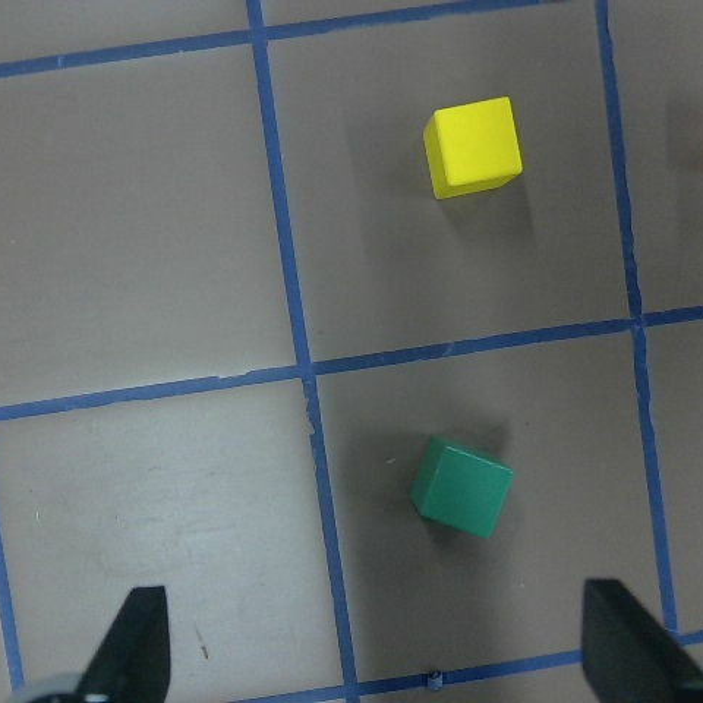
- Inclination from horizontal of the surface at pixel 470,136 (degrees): 2
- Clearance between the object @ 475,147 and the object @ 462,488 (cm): 16
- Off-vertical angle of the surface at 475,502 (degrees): 89
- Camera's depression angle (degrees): 86
